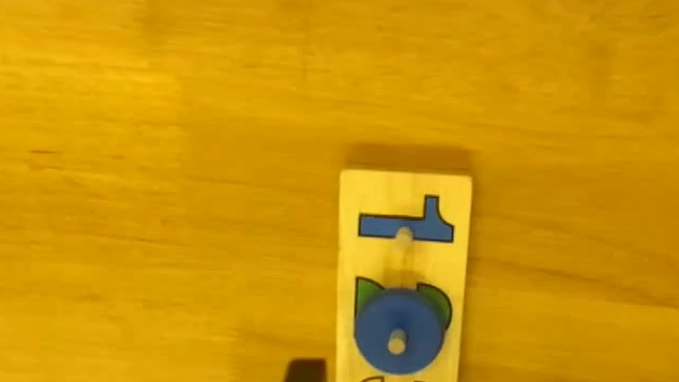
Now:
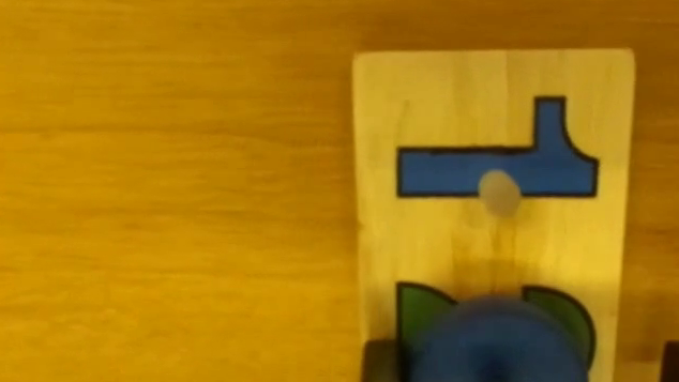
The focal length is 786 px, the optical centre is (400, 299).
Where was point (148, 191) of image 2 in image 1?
[258, 214]
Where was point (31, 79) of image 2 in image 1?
[210, 155]
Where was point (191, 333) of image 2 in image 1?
[269, 287]
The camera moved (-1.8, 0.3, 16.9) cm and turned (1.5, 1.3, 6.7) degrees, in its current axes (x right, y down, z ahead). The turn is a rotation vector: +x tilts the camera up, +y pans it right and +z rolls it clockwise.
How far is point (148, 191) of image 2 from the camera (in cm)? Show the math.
Match in image 1: (258, 214)
Lens distortion: small
With the camera's turn undone = (258, 214) rotated by (-1.5, -1.3, -6.7) degrees = (232, 253)
Shift in x = 232 - 148 = 84 px
Pixels from centre = 232 - 400 = -168 px
Depth = (focal length × move right - pixels from centre × move ahead) / shift = (786 × (-1.8) - (-168) × 16.9) / 84 = (-1414.8 - (-2839.2)) / 84 = 1424.4 / 84 = 17.0 cm
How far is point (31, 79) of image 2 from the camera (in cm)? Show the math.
Match in image 1: (210, 155)
Lens distortion: small
With the camera's turn undone = (210, 155) rotated by (-1.5, -1.3, -6.7) degrees = (177, 200)
Shift in x = 177 - 31 = 146 px
Pixels from centre = 177 - 400 = -223 px
Depth = (focal length × move right - pixels from centre × move ahead) / shift = (786 × (-1.8) - (-223) × 16.9) / 146 = (-1414.8 - (-3768.7)) / 146 = 2353.9 / 146 = 16.1 cm
